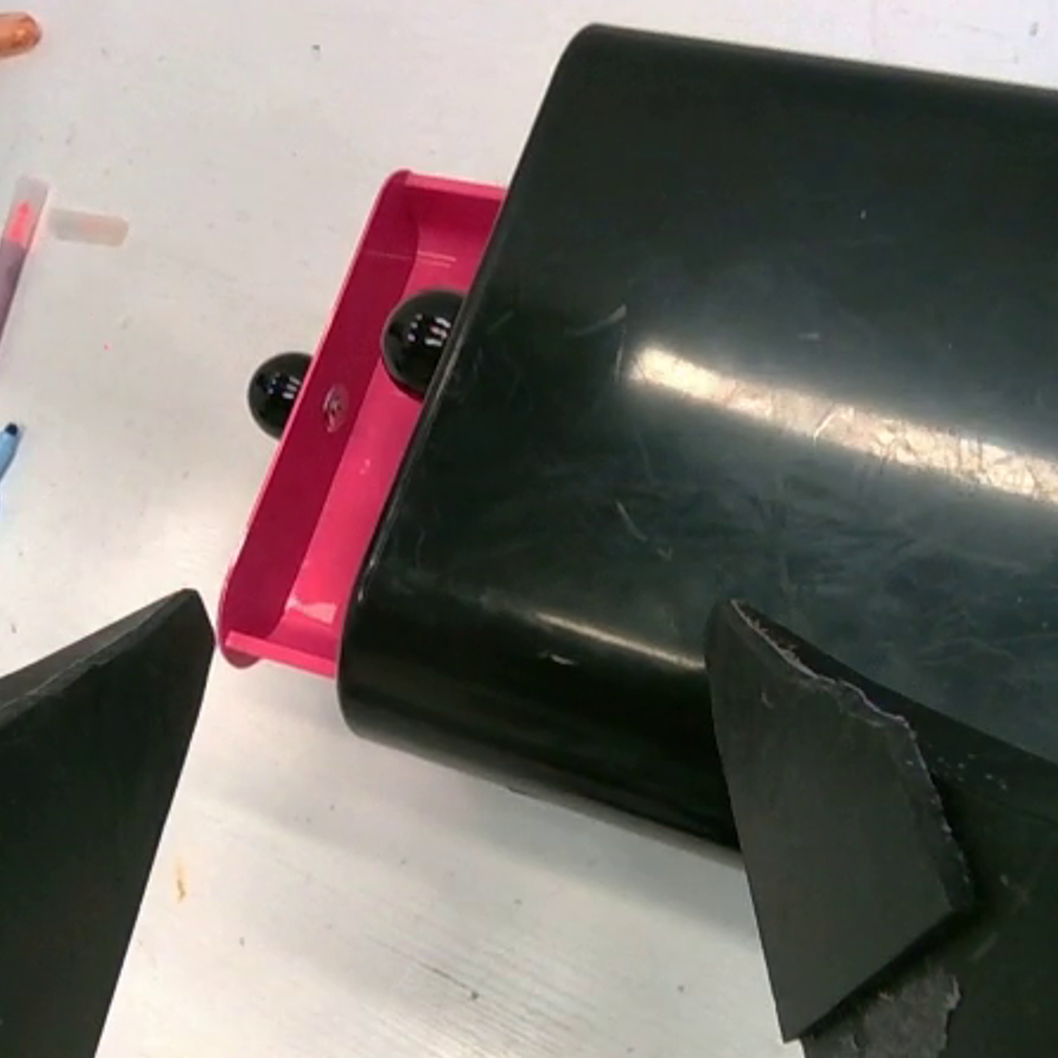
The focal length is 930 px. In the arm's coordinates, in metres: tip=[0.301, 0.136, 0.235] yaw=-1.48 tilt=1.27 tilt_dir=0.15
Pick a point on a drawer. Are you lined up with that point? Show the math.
Drawer: pixel (340, 468)
Where the gripper would land if it went straight down: (492, 669)
Error right in the image ≈ -0.068 m
Error up in the image ≈ 0.091 m
Image right, in the arm's axes = (cos(yaw), sin(yaw)) = (cos(-1.48), sin(-1.48)) = (0.091, -0.996)
Image up, in the arm's axes = (-sin(yaw), cos(yaw)) = (0.996, 0.091)
Move = error right * image right + error up * image up = -0.068 * (0.091, -0.996) + 0.091 * (0.996, 0.091) = (0.084, 0.076) m
Goal = tip + move = (0.301, 0.136) + (0.084, 0.076) = (0.385, 0.212) m
Distance to move = sqrt(0.084^2 + 0.076^2) = 0.113 m
Lined up (within 0.02 m)? 0.113 >= 0.02, so no
